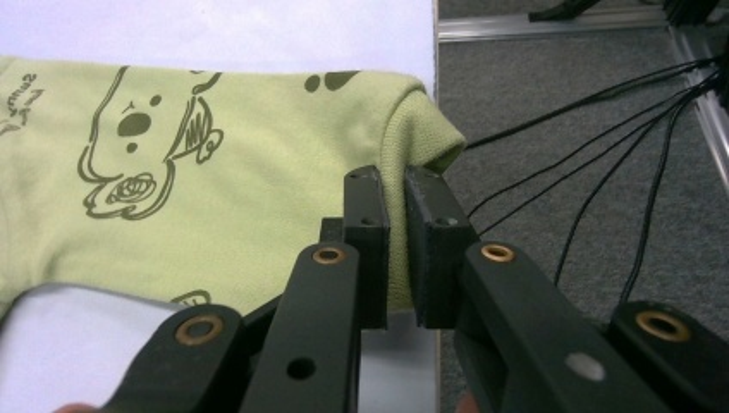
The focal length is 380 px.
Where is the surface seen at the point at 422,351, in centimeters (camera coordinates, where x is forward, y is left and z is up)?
(10.7, -1.7, -4.2)

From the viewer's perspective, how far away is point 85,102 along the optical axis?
179 mm

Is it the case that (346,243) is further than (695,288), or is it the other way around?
(695,288)

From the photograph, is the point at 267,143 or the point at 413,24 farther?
the point at 413,24

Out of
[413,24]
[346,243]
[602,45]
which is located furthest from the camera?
[602,45]

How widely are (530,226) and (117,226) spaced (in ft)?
2.71

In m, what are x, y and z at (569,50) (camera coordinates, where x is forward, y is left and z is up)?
(1.010, -0.561, 0.423)

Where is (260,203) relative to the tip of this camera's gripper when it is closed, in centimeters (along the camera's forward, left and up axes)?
(2.4, 4.7, 0.7)

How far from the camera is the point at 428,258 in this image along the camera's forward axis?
8.1 centimetres

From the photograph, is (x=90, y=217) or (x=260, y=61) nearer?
(x=90, y=217)

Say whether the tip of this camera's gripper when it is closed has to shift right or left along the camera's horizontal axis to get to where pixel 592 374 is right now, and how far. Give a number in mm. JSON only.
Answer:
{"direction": "right", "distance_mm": 20}

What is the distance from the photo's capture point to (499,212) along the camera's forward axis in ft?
2.80

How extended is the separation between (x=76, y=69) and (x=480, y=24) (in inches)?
44.98

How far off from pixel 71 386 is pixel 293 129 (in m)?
0.11

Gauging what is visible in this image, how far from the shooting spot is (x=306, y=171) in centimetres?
13.8

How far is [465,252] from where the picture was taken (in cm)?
7.5

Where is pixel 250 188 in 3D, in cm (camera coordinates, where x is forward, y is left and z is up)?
(14.1, 4.3, 0.7)

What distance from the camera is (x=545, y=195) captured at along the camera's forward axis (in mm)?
849

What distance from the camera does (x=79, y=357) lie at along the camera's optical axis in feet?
0.41

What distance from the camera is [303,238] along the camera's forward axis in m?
0.12

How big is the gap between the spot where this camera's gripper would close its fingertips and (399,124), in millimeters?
32

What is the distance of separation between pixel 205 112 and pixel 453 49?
42.03 inches

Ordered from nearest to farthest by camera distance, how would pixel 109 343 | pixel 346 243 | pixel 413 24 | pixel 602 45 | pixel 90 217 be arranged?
pixel 346 243
pixel 109 343
pixel 90 217
pixel 413 24
pixel 602 45

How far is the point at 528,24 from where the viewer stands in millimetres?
1073

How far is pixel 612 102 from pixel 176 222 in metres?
1.07

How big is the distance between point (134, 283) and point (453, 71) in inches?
41.76

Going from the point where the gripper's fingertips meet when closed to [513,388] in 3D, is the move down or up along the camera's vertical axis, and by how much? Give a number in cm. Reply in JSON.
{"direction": "down", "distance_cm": 2.1}
